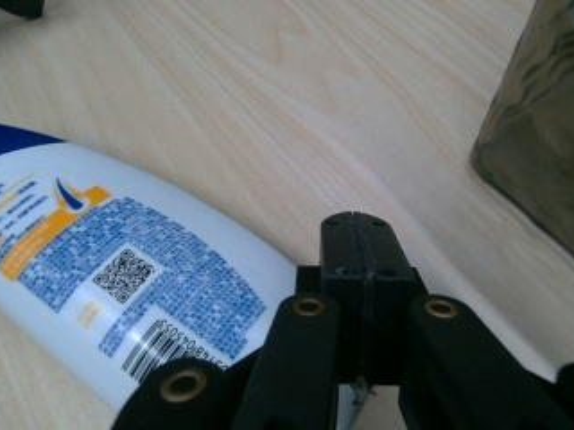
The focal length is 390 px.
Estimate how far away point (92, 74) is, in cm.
19.2
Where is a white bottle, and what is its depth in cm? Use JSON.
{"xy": [117, 267], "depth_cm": 11.6}
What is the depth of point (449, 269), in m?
0.134
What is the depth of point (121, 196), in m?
0.131
